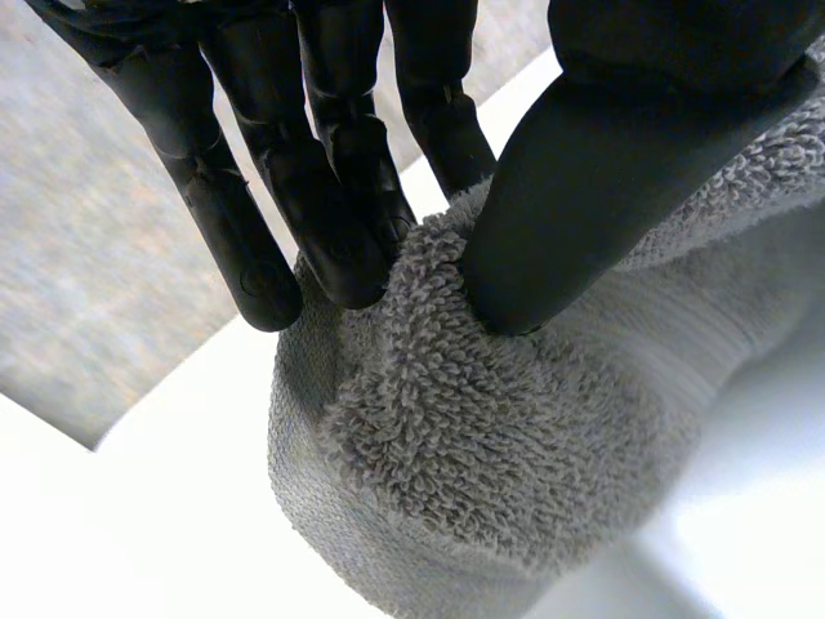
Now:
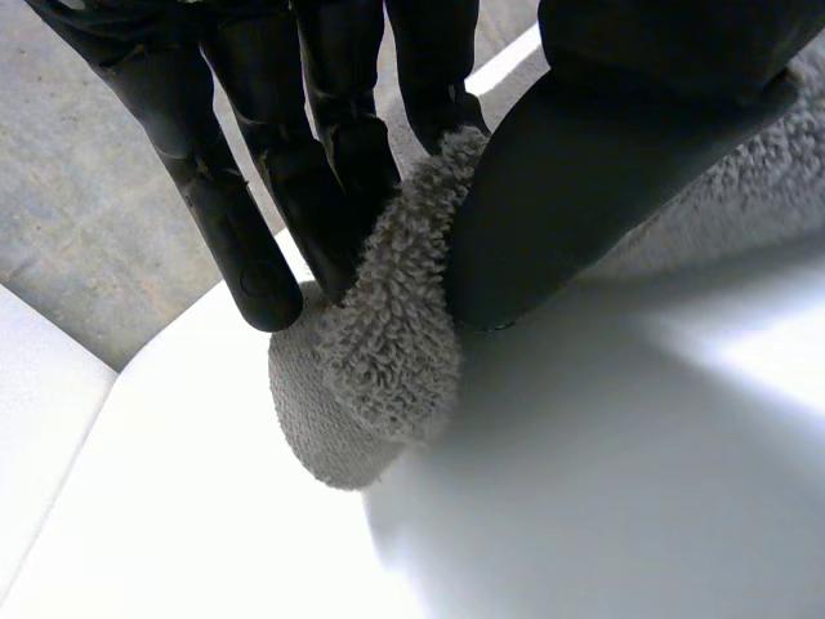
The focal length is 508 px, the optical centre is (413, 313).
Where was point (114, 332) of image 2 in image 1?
[86, 416]
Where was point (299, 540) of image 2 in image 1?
[256, 569]
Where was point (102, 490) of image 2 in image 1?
[106, 552]
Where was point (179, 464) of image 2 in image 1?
[169, 529]
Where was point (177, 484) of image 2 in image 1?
[170, 543]
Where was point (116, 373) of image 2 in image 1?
[89, 450]
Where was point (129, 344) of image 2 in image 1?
[99, 426]
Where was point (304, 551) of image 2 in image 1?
[259, 574]
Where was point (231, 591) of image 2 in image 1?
[218, 601]
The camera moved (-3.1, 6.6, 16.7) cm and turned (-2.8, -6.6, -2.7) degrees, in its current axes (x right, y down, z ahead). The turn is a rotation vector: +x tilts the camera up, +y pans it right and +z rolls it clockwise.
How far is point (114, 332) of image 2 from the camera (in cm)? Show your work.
In image 1: (86, 416)
Lens distortion: small
Without the rotation = (86, 416) rotated by (2.8, 6.6, 2.7) degrees = (162, 372)
Shift in x = 162 - 114 = 48 px
Pixels from centre = 162 - 413 = -251 px
Depth = (focal length × move right - pixels from centre × move ahead) / shift = (508 × (-3.1) - (-251) × 16.7) / 48 = (-1574.8 - (-4191.7)) / 48 = 2616.9 / 48 = 54.5 cm
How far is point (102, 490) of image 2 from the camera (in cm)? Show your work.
In image 1: (106, 552)
Lens distortion: small
Without the rotation = (106, 552) rotated by (2.8, 6.6, 2.7) degrees = (177, 497)
Shift in x = 177 - 102 = 75 px
Pixels from centre = 177 - 413 = -236 px
Depth = (focal length × move right - pixels from centre × move ahead) / shift = (508 × (-3.1) - (-236) × 16.7) / 75 = (-1574.8 - (-3941.2)) / 75 = 2366.4 / 75 = 31.6 cm
